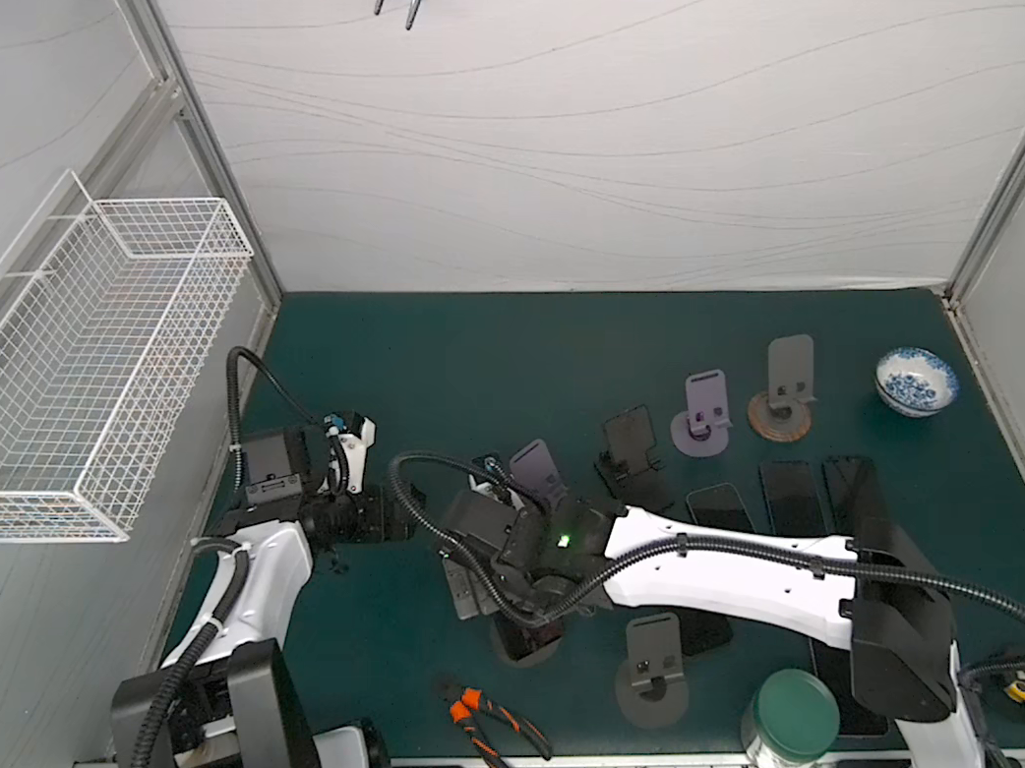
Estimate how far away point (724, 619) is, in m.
0.51
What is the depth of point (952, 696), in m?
0.50
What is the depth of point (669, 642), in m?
0.77
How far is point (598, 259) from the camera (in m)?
1.22
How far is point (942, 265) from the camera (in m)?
1.25
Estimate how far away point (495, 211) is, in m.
1.14
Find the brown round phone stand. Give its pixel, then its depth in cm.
(783, 413), 107.3 cm
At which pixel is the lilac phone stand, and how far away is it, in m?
(701, 431), 1.023 m
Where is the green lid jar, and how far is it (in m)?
(793, 717), 0.713 m
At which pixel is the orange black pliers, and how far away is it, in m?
(465, 703), 0.809 m
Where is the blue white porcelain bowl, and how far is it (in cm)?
(913, 382), 110.9 cm
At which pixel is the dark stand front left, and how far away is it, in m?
(538, 657), 0.827 m
